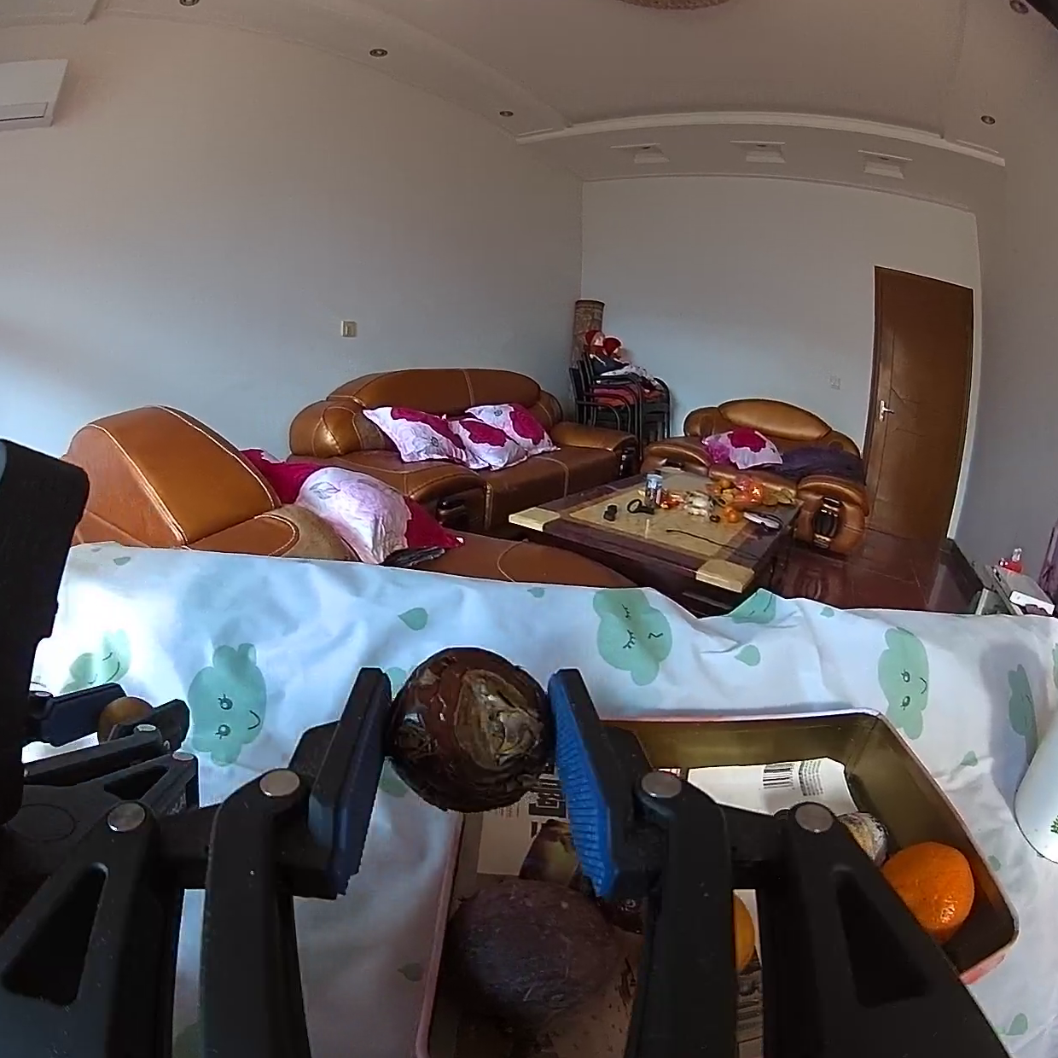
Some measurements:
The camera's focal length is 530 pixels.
Tell me how wide the dark brown wrinkled fruit at <470, 736> is. Measure in m. Return JSON.

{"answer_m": 0.036}

